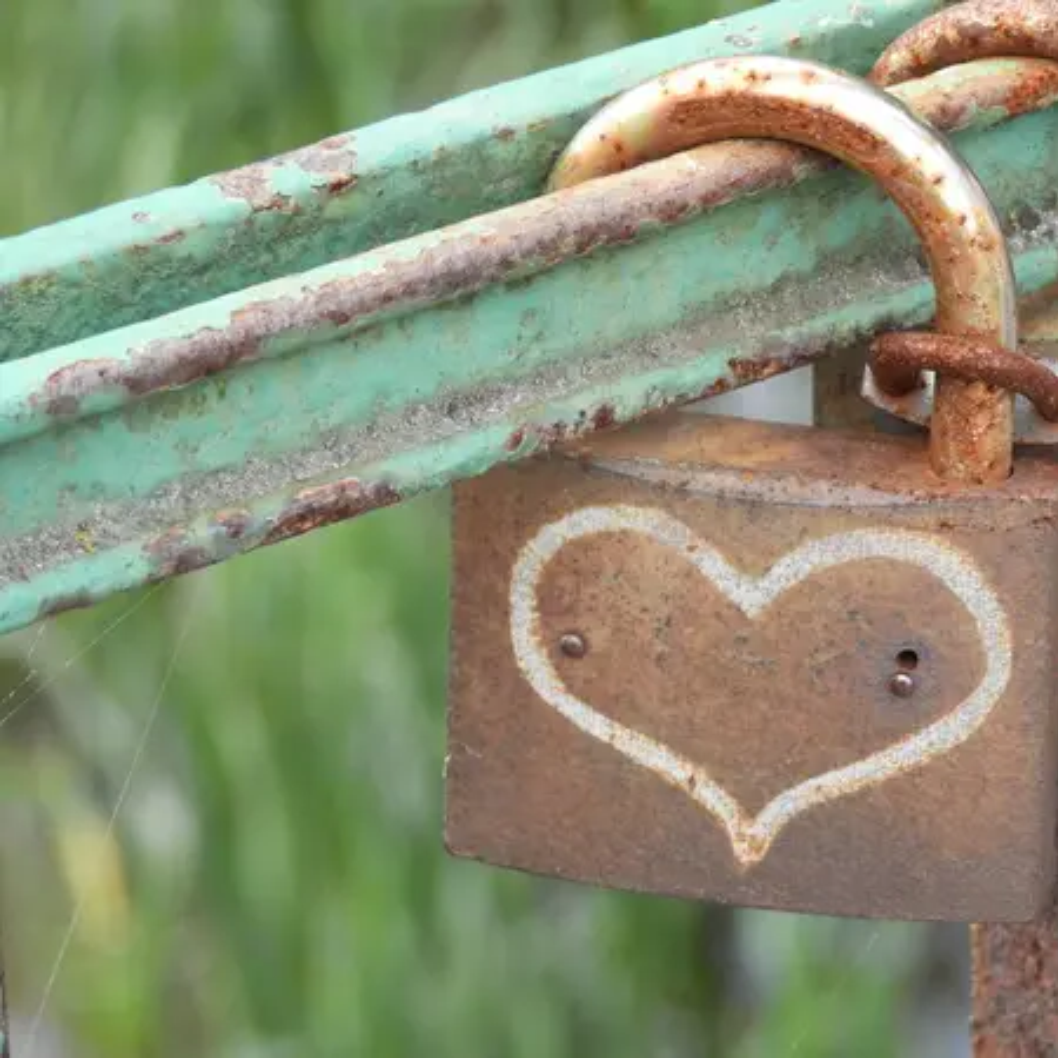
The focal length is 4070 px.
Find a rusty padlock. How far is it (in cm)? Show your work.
Position in the image: (772, 600)
Edge pixels: (744, 904), (814, 64)
Apparent size = √((814 - 744)² + (904 - 64)²) = 843 px
Real size ≈ 7.0 cm
Distance = focal length × real size / apparent size = 4070 × 7.0 / 843 = 33.8 cm
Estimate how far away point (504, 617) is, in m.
0.344
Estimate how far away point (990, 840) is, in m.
0.340
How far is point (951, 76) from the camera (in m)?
0.328
